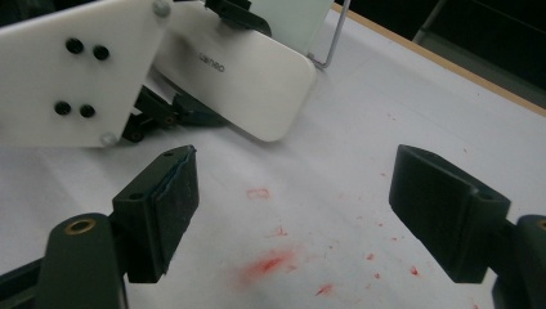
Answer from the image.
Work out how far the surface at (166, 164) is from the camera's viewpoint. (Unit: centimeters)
8

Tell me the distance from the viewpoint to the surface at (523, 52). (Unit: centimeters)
136

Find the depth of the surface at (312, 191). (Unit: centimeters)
19

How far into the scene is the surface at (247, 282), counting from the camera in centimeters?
14

